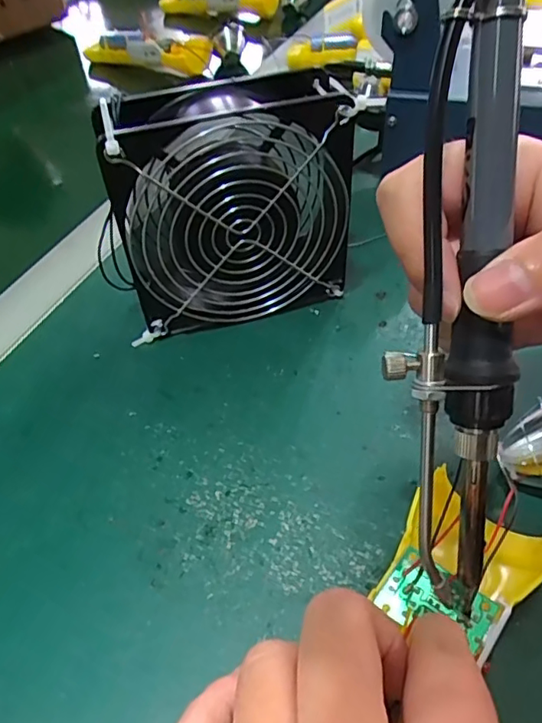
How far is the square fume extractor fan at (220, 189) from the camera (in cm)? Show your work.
Edges: (96, 154), (385, 107)
Real span ≈ 15.9 cm
Apparent span = √((385 - 96)² + (154 - 107)²) = 293 px
Focal length ≈ 550 px
Distance from the camera = focal length × real span / apparent span = 550 × 15.9 / 293 = 29.8 cm
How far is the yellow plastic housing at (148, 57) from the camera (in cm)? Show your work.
Edges: (86, 48), (211, 58)
Real span ≈ 14.4 cm
Apparent span = √((211 - 86)² + (58 - 48)²) = 125 px
Distance from the camera = focal length × real span / apparent span = 550 × 14.4 / 125 = 63.4 cm
